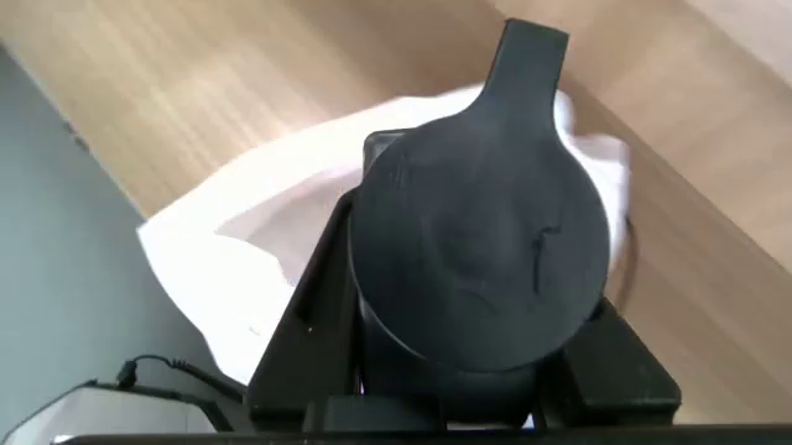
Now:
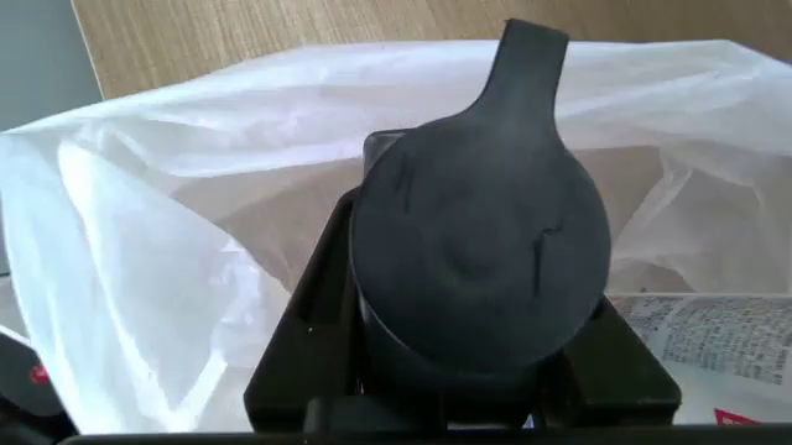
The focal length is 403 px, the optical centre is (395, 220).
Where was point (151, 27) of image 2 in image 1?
[159, 164]
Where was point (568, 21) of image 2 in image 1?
[388, 83]
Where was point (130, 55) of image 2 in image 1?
[153, 183]
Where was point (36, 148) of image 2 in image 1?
[169, 226]
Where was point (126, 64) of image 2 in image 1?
[153, 189]
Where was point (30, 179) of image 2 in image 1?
[169, 238]
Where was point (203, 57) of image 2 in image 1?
[194, 170]
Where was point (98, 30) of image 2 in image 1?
[131, 176]
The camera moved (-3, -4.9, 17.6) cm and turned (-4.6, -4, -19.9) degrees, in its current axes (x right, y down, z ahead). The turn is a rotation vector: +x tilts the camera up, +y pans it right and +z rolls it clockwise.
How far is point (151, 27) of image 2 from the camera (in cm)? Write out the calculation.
In image 1: (159, 164)
Lens distortion: small
With the camera's turn undone = (159, 164) rotated by (4.6, 4, 19.9) degrees = (228, 62)
Disparity in x = 228 - 151 = 77 px
Pixels from centre = 228 - 395 = -167 px
Depth = (focal length * move right - pixels from centre * move ahead) / disparity = (403 * (-3) - (-167) * 17.6) / 77 = (-1209 - (-2939.2)) / 77 = 1730.2 / 77 = 22.5 cm
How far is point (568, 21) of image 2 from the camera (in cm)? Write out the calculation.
In image 1: (388, 83)
Lens distortion: small
With the camera's turn undone = (388, 83) rotated by (4.6, 4, 19.9) degrees = (470, 57)
Disparity in x = 470 - 568 = -98 px
Pixels from centre = 470 - 395 = 75 px
Depth = (focal length * move right - pixels from centre * move ahead) / disparity = (403 * (-3) - 75 * 17.6) / (-98) = (-1209 - 1320) / (-98) = -2529 / (-98) = 25.8 cm
